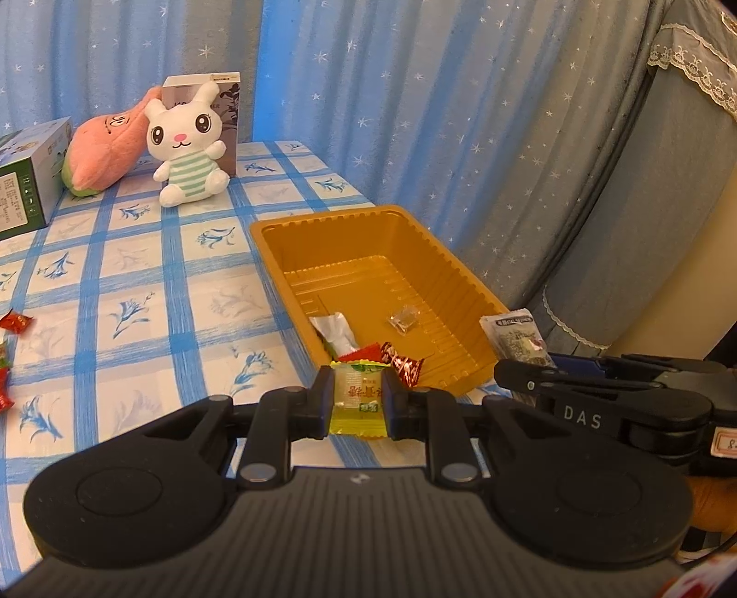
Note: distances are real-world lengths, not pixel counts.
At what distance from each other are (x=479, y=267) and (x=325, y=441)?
1.158 m

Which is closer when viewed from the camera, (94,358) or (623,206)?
(94,358)

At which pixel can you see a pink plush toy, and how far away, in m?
(108, 152), 0.426 m

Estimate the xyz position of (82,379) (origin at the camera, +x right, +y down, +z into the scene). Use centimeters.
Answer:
(-27.3, 8.7, 24.9)

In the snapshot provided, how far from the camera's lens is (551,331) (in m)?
1.146

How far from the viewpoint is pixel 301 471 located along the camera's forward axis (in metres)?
0.060

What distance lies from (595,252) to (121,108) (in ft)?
4.705

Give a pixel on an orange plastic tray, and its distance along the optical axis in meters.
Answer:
(461,285), 0.386 meters

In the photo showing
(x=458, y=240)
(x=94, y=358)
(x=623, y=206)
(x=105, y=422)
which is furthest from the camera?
(x=458, y=240)

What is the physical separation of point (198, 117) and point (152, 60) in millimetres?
396

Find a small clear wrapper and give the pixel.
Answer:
[403, 319]

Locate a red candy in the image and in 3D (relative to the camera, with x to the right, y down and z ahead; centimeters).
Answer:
(406, 364), at (4.6, 7.2, 33.2)

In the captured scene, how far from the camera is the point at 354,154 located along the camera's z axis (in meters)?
0.838

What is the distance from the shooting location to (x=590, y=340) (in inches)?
41.39

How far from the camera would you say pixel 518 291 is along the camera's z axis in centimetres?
130.0

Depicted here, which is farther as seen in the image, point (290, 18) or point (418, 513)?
point (290, 18)

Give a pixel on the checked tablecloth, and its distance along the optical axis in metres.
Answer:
(152, 285), 0.357 metres

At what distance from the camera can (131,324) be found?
313mm

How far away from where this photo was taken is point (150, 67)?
1.857ft

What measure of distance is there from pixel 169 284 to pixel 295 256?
0.159 metres

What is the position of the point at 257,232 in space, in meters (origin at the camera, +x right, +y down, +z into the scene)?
(-0.112, -0.064, 0.365)

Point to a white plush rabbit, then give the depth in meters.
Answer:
(189, 143), 0.432 meters

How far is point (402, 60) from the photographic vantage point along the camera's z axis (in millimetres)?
674
